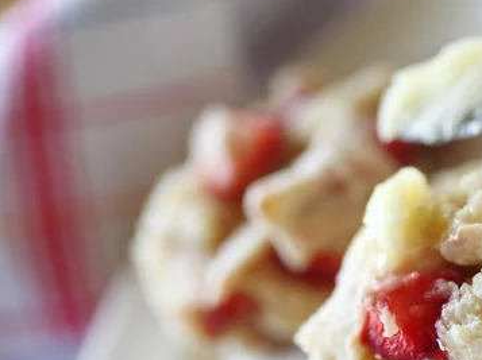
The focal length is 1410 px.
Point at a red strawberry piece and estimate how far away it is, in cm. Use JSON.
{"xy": [408, 317], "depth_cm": 23.3}
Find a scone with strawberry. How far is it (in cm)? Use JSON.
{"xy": [262, 209], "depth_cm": 30.0}
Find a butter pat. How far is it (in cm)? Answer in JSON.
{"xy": [473, 86], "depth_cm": 25.6}
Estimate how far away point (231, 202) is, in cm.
33.1
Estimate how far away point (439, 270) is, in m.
0.238
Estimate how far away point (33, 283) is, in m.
0.388
